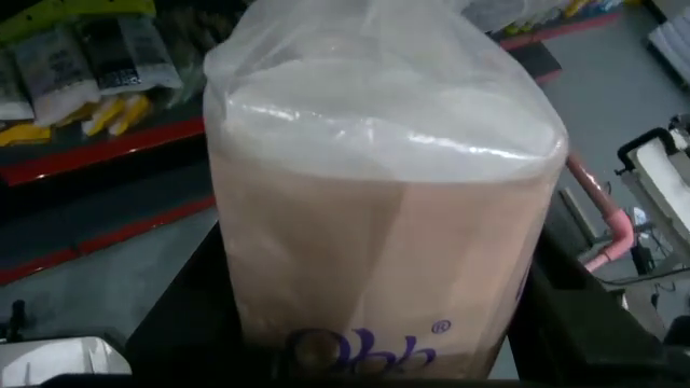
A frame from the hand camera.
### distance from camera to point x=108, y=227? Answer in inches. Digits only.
40.9

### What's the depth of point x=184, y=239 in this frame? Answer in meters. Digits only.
1.178

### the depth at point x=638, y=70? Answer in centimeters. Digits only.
259.6

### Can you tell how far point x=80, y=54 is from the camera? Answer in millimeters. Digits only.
681

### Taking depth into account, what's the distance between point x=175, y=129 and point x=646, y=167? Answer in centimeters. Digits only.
124.9

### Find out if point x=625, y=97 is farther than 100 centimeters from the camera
Yes.

